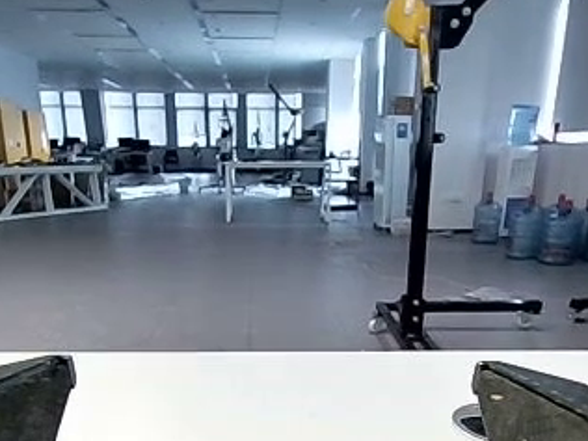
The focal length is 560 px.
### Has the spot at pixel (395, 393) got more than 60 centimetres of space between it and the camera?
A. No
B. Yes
A

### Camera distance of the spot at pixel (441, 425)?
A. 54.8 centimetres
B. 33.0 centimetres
B

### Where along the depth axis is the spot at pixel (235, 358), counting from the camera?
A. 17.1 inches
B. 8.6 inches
A

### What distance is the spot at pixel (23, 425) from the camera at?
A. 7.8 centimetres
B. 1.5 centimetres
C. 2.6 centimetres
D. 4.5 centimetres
A

